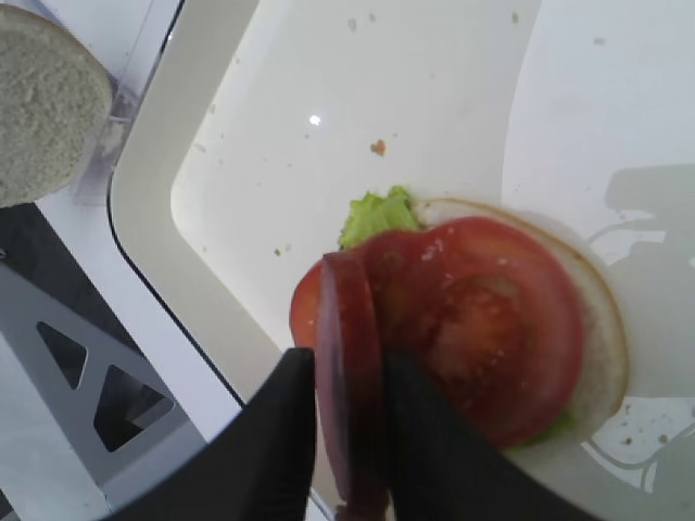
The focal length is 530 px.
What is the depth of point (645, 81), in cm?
13.6
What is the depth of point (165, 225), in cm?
23.5
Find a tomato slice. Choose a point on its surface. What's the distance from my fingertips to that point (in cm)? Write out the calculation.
Where the fingertips would meet: pixel (349, 390), depth ≈ 11.9 cm
Tomato slice: pixel (471, 295), depth ≈ 14.0 cm
Ahead = object depth - fingertip depth = 14.0 - 11.9 = 2.1 cm
Right of the fingertips ≈ 3.2 cm
Down from the fingertips ≈ -1.9 cm
Total distance = √(ahead² + right² + down²) = √(2.1² + 3.2² + (-1.9)²) = 4.3 cm
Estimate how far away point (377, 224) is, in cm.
16.9
